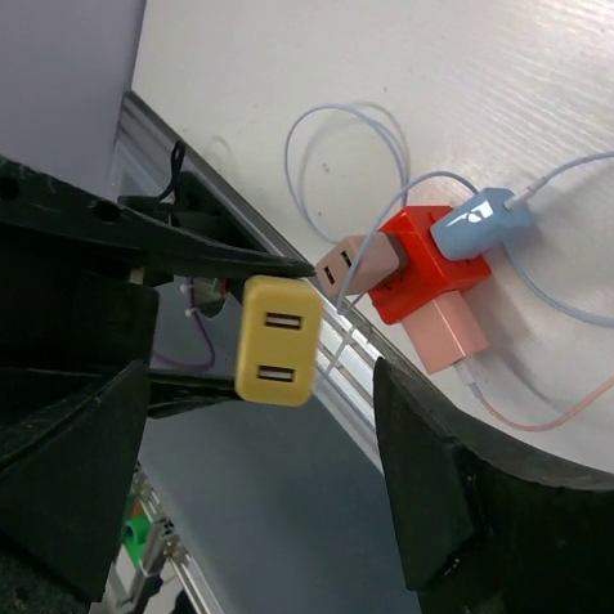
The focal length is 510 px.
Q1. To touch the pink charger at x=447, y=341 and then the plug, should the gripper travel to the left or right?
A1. left

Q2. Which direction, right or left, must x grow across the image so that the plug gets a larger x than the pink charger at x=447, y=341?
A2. left

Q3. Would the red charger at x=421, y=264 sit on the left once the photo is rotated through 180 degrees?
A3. yes

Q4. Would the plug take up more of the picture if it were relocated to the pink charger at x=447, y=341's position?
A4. no

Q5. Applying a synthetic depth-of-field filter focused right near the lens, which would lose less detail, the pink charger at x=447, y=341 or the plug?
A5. the plug

